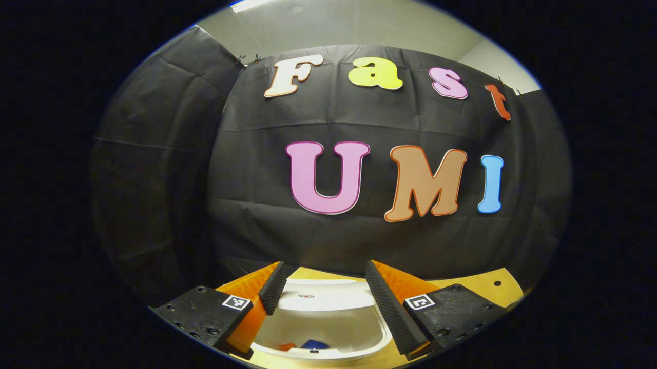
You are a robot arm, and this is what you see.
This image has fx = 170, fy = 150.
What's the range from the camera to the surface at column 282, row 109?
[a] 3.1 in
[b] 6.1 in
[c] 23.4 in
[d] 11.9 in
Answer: c
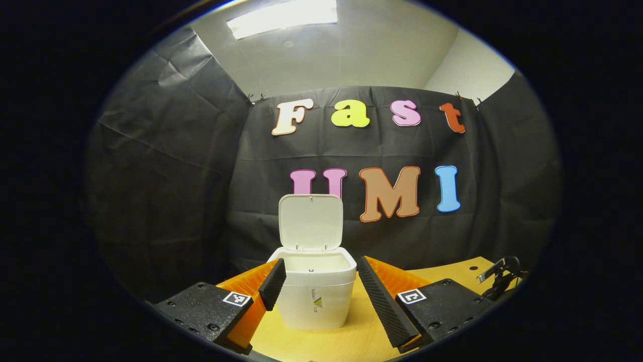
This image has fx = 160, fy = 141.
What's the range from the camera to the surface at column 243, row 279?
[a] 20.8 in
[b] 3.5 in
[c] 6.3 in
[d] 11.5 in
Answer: b
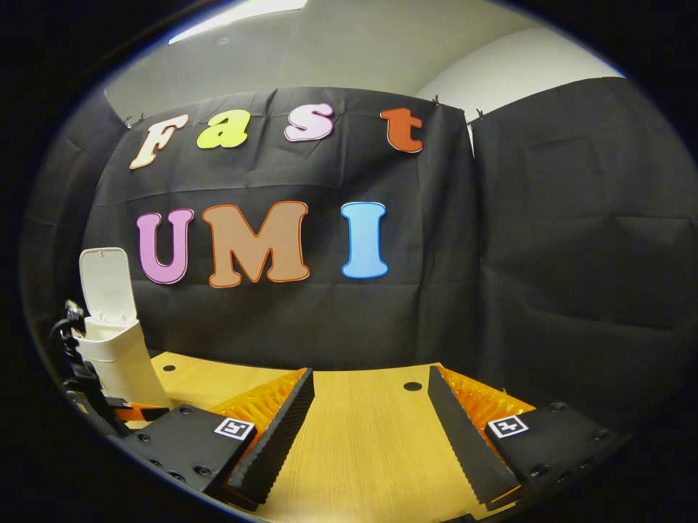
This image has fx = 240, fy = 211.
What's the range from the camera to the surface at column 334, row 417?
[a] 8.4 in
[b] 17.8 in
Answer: b
